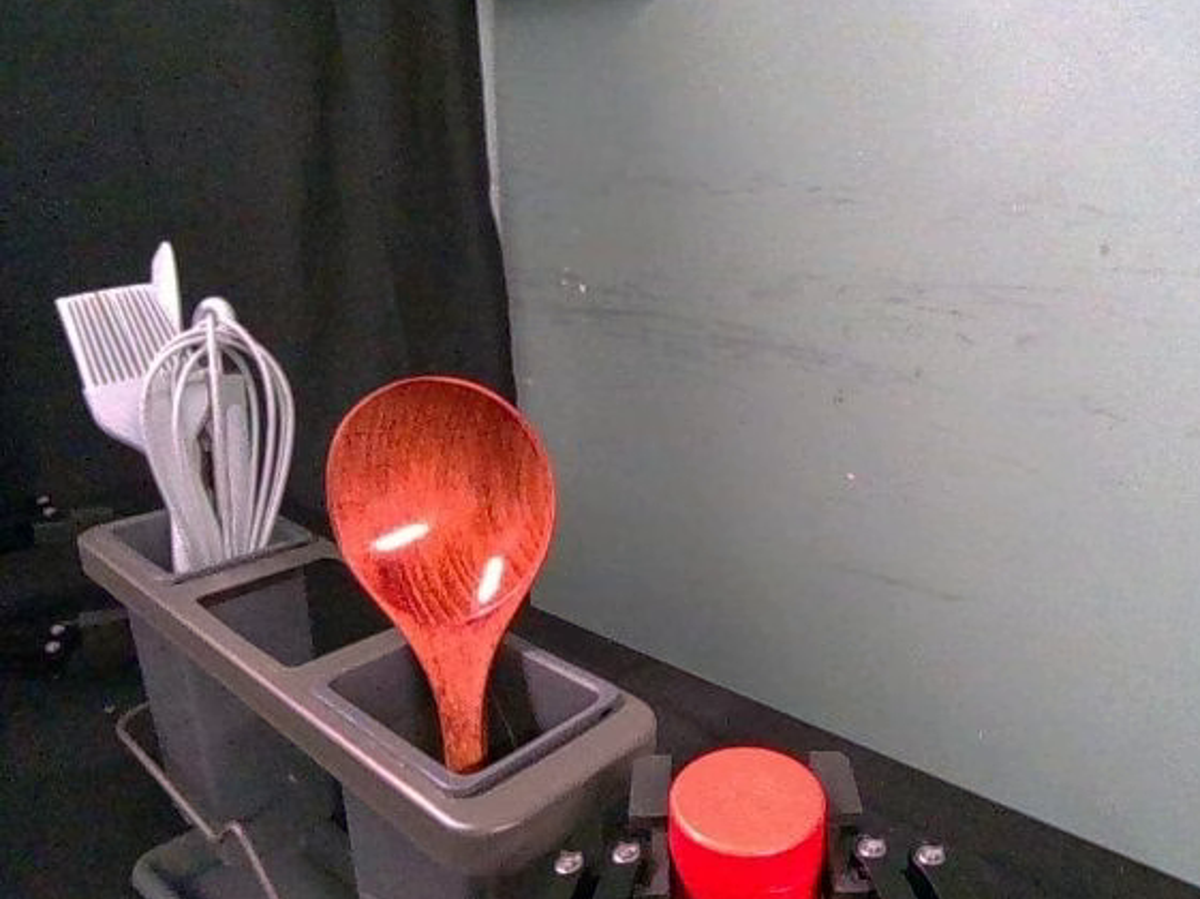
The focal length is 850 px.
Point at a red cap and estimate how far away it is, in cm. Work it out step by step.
Pixel: (745, 833)
Edges: (670, 849), (826, 849)
Size in pixels = 826 − 670 = 156 px
Physical size ≈ 2.5 cm
Depth = focal length × physical size ÷ size in pixels = 850 × 2.5 ÷ 156 = 13.6 cm
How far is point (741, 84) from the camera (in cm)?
71.8
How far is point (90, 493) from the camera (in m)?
0.787
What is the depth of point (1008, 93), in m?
0.597
